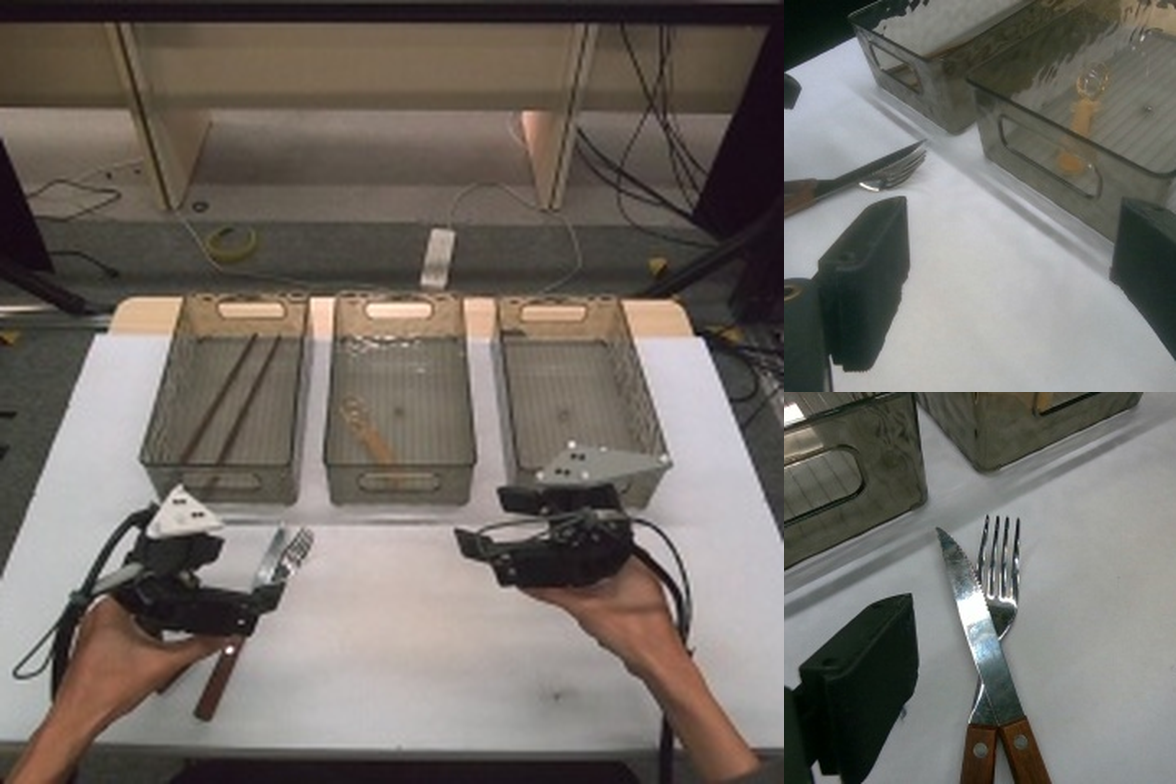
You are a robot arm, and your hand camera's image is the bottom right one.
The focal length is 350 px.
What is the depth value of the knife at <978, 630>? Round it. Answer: 17 cm.
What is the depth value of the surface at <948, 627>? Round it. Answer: 18 cm.
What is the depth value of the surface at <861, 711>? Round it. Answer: 7 cm.
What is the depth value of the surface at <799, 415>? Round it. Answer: 24 cm.
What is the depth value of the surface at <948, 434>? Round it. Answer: 24 cm.
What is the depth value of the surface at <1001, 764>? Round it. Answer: 15 cm.
